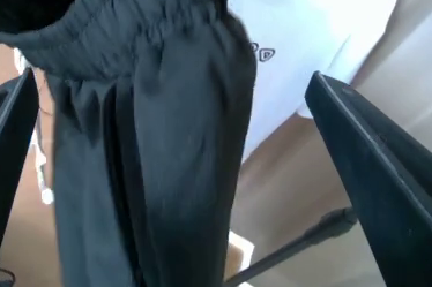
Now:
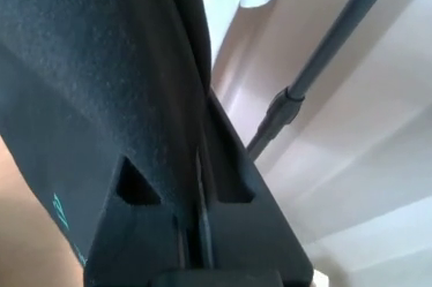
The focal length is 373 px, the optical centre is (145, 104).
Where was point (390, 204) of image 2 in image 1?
out of view
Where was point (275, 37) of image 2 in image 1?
[315, 144]
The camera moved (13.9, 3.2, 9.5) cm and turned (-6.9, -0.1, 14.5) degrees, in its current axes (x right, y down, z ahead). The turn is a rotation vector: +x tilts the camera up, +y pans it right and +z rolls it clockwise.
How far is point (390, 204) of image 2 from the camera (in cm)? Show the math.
Match in image 1: out of view, so can't triangulate
Estimated depth ≈ 82.4 cm
